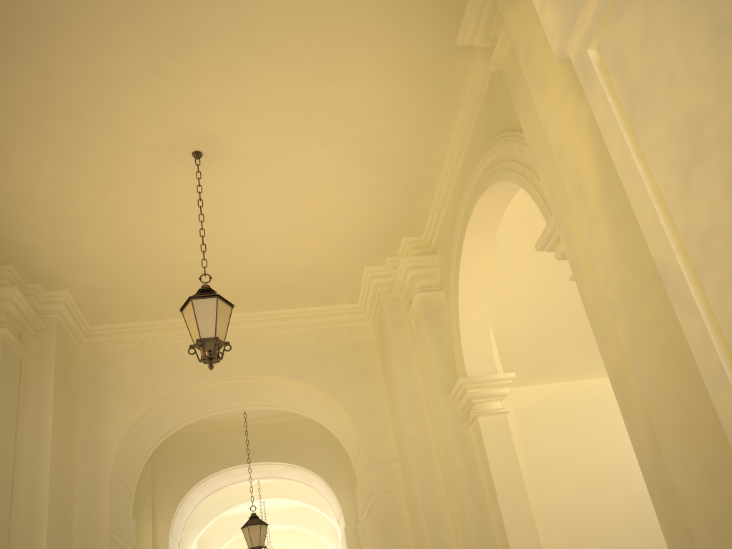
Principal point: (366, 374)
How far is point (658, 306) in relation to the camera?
2.84 metres

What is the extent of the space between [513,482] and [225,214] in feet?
15.2

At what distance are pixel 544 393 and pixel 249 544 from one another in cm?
782

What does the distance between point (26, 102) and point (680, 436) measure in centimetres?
608

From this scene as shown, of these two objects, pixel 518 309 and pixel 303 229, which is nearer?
pixel 303 229

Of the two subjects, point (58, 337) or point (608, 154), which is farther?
point (58, 337)

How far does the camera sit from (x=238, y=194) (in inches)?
288

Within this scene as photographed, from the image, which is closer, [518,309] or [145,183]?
[145,183]

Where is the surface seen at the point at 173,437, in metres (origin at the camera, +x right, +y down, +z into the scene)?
(-4.18, 1.38, 13.58)

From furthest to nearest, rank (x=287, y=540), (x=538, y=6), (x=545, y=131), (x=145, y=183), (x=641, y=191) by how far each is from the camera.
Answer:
(x=287, y=540) > (x=145, y=183) > (x=545, y=131) > (x=538, y=6) > (x=641, y=191)

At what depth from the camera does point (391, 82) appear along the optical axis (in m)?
6.20

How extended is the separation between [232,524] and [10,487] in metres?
15.1

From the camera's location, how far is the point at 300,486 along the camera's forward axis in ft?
61.4

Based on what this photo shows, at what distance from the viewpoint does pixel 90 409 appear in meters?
9.02

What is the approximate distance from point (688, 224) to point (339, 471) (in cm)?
1209

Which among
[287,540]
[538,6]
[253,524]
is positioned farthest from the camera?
[287,540]

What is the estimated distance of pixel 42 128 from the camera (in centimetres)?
604

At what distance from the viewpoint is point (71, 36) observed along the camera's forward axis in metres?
5.25

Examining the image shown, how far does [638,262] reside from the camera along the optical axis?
2946 mm

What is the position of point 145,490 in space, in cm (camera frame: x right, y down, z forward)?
(-456, 239, 1295)

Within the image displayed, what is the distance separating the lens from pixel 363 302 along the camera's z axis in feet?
32.1

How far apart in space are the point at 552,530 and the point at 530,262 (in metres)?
6.49

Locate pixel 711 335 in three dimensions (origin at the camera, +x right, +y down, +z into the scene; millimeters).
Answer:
(1042, -117, 1886)
